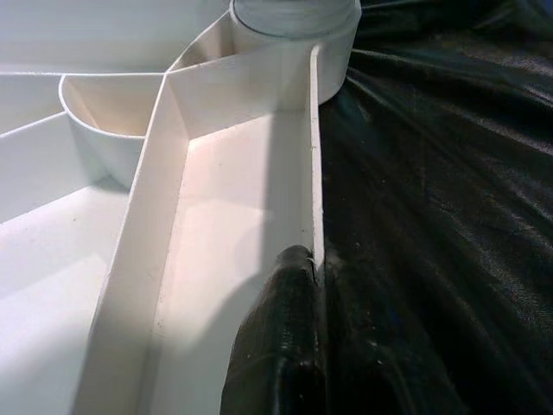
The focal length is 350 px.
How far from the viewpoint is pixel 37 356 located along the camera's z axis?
0.355 feet

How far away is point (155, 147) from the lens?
0.486ft

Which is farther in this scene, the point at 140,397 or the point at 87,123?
the point at 87,123

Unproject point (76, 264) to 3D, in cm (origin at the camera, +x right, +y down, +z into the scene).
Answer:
(-8.4, 2.4, 14.6)

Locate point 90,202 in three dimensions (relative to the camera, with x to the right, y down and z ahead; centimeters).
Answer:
(-9.2, -0.2, 17.0)

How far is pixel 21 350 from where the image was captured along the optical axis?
0.361ft

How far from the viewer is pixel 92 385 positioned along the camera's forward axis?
9.4cm

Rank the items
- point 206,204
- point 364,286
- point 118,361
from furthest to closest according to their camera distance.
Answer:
point 206,204 → point 118,361 → point 364,286

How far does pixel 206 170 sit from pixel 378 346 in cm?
10.9

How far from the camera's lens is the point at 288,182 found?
16.4 centimetres

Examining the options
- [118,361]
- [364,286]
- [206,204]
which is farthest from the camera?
[206,204]

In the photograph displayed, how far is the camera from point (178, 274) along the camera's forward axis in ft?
0.456

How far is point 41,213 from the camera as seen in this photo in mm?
167

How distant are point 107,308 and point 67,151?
91mm

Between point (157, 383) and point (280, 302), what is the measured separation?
3.01 inches

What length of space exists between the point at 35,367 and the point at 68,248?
0.197 feet

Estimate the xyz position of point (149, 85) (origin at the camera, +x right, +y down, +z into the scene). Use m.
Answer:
(-0.062, -0.058, 0.167)

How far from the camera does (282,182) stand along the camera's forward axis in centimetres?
16.4

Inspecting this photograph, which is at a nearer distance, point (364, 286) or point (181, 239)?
point (364, 286)

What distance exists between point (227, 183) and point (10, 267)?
0.090m

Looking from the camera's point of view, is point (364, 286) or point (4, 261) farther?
point (4, 261)

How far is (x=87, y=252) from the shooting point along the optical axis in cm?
15.5
